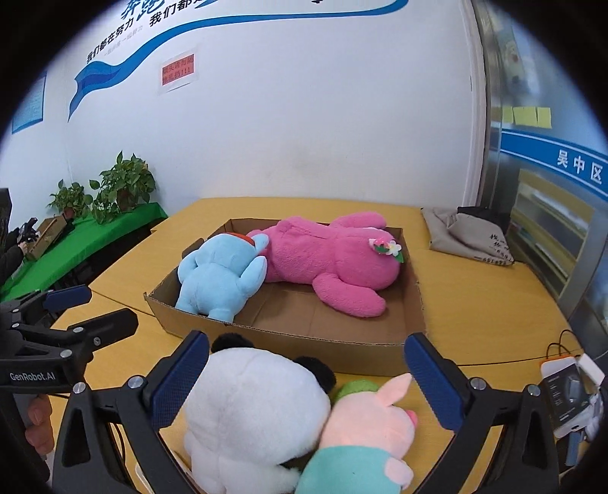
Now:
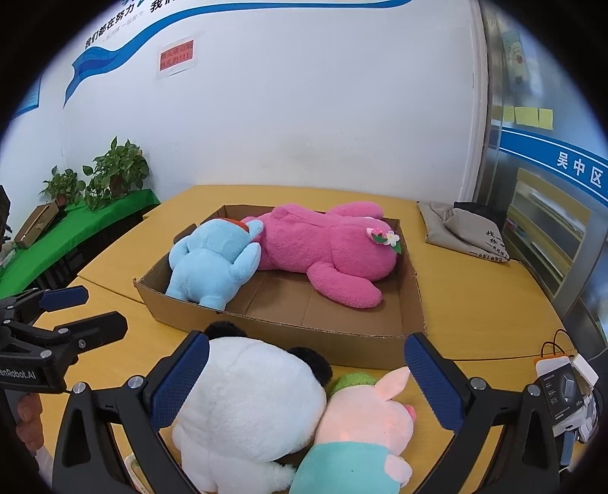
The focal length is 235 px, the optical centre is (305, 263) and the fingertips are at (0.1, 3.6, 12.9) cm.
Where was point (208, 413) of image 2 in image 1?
[217, 420]
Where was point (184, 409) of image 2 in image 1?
[195, 416]
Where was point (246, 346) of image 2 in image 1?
[253, 356]
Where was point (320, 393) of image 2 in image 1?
[324, 400]
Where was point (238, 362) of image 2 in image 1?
[245, 371]
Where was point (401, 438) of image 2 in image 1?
[402, 442]
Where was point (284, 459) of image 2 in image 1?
[289, 463]
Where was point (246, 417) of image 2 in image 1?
[252, 423]
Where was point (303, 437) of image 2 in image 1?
[308, 442]
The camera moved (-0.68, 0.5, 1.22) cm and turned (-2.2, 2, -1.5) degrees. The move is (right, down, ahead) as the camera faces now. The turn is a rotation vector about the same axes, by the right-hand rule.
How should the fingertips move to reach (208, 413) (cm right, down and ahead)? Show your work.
Match in image 1: (217, 420)
Lens distortion: too large to triangulate
Depth by eye: about 16.7 cm
Right of the camera: about -8.8 cm
Down from the camera: about 13.7 cm
From the fingertips = (right, down, depth) - fingertips = (-8.8, 13.7, 16.7) - (0.1, 3.6, 12.9) = (-8.9, 10.1, 3.8) cm
Between the fingers? no
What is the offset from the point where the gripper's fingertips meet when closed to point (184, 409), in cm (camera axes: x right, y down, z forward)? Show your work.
Match in image 1: (195, 416)
Lens distortion: too large to triangulate
Depth by eye: about 17.1 cm
Right of the camera: about -11.6 cm
Down from the camera: about 14.1 cm
From the fingertips = (right, down, depth) - fingertips = (-11.6, 14.1, 17.1) - (0.1, 3.6, 12.9) = (-11.7, 10.5, 4.2) cm
Between the fingers? no
